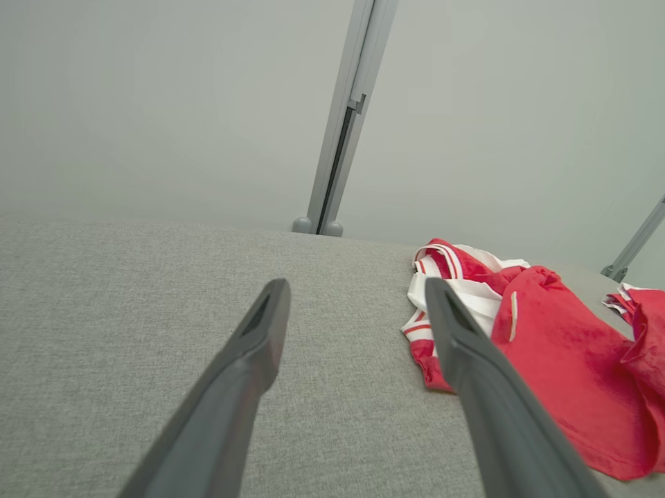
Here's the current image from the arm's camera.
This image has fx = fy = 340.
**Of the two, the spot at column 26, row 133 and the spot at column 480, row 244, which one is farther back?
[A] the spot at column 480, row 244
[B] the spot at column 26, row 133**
A

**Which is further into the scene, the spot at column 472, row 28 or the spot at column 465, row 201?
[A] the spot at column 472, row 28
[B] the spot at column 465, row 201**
B

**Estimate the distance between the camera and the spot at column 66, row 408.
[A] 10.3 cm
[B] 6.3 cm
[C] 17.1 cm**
C

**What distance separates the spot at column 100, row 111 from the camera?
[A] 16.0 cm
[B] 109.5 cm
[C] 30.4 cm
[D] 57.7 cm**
D

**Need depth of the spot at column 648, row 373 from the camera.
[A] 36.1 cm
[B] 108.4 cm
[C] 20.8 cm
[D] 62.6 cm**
C

